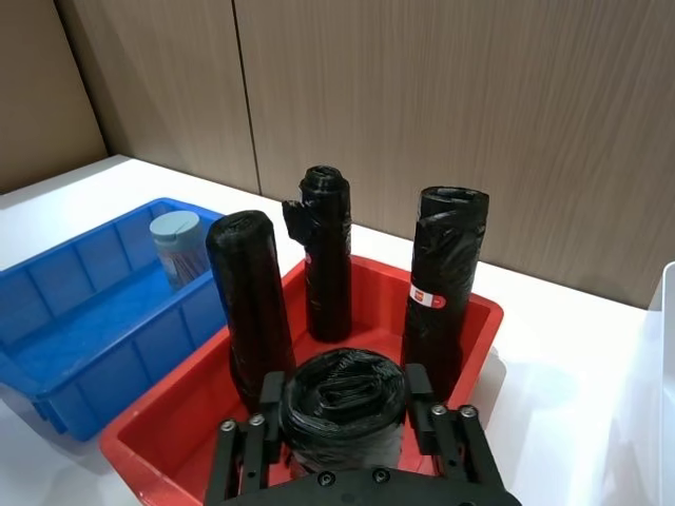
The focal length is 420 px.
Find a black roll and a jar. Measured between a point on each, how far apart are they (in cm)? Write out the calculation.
Black roll: pixel (344, 406), depth ≈ 13.8 cm
Jar: pixel (180, 245), depth ≈ 41.0 cm
Difference in the image plane ≈ 16.7 cm
Depth difference = 41.0 − 13.8 = 27.2 cm
Straight-line distance = √(difference in the image plane² + depth difference²) = √(16.7² + 27.2²) = 31.9 cm
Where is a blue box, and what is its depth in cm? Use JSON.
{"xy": [63, 316], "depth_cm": 42.3}
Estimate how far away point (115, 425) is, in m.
0.24
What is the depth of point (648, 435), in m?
0.22
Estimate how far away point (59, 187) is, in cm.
69.9
